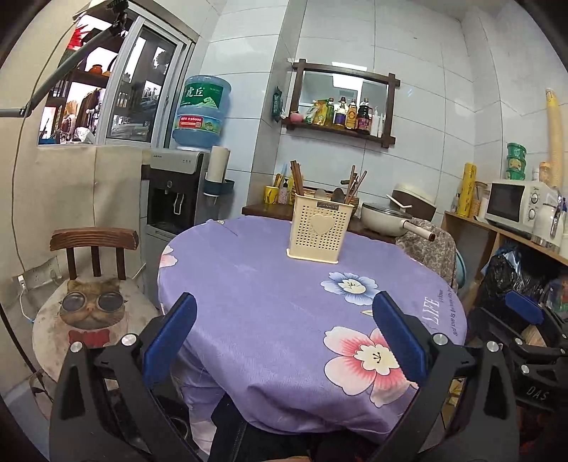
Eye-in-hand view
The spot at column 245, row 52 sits 977 mm from the camera.
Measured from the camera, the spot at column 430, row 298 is 380 mm away.
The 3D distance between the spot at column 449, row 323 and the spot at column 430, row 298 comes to 91 mm.
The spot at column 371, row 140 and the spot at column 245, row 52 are 995 mm apart.
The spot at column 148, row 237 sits 1026 mm from the camera.
